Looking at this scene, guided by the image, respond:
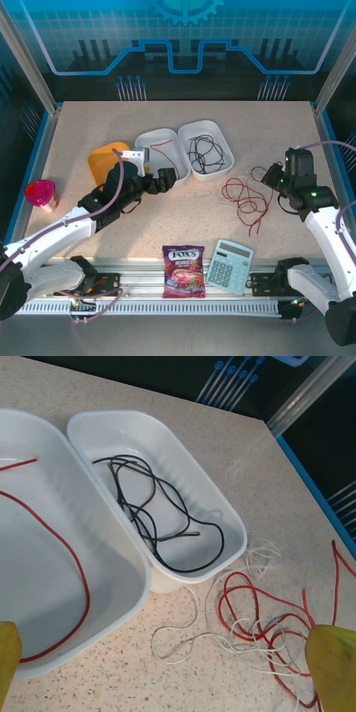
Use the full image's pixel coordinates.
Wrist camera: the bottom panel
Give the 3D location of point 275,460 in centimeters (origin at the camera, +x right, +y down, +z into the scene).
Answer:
(22.9, -17.3, 69.6)

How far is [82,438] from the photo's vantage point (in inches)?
14.05

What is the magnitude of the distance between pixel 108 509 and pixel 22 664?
0.153 metres

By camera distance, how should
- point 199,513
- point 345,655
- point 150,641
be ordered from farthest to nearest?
point 199,513
point 150,641
point 345,655

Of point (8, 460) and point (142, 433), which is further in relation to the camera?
point (142, 433)

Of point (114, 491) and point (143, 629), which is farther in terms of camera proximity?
point (114, 491)

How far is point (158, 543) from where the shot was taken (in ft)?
1.218

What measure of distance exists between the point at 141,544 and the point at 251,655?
204 mm

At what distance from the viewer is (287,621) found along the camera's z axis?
1.390 feet

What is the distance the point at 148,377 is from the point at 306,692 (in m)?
0.581

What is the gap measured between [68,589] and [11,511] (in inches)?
4.09

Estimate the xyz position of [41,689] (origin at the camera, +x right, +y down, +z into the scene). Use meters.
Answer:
(-0.113, 0.128, 0.229)

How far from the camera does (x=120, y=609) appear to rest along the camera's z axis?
0.838ft

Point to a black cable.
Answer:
(158, 514)

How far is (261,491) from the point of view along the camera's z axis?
585mm

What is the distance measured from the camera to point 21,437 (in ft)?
0.992

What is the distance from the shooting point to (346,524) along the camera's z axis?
0.706 m

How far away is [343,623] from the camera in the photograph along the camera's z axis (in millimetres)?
490

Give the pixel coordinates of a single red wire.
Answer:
(70, 549)
